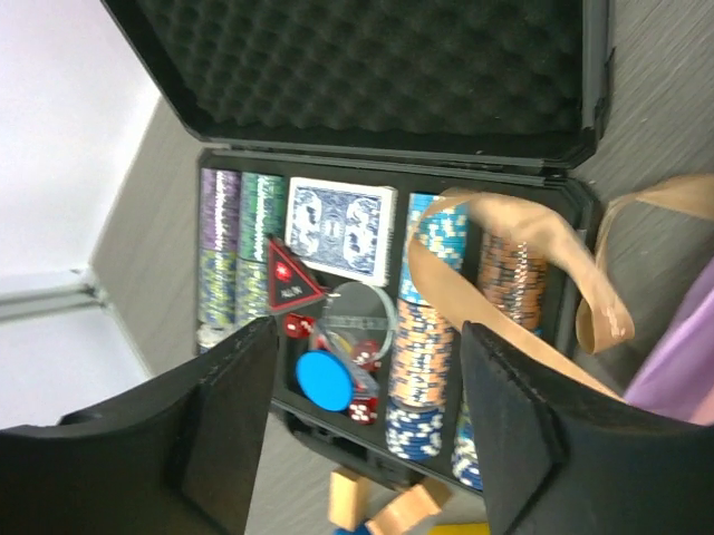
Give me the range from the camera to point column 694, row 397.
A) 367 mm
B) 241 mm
B)
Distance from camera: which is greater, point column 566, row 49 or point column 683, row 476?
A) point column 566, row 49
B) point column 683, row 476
A)
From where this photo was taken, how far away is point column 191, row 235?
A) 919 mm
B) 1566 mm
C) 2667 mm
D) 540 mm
D)
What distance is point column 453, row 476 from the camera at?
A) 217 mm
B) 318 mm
B)
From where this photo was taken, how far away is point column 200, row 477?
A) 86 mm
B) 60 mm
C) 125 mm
A)
